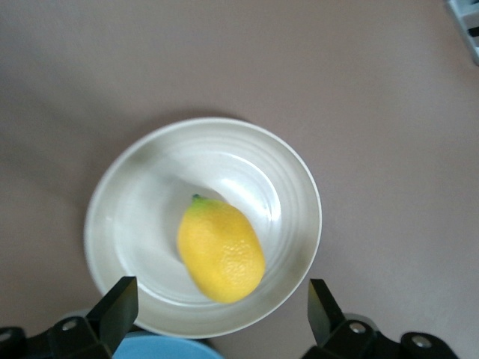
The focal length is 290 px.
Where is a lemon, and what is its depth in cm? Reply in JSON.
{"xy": [220, 250], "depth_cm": 20.6}
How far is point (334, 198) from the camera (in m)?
0.292
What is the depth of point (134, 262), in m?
0.242
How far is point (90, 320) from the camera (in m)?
0.112
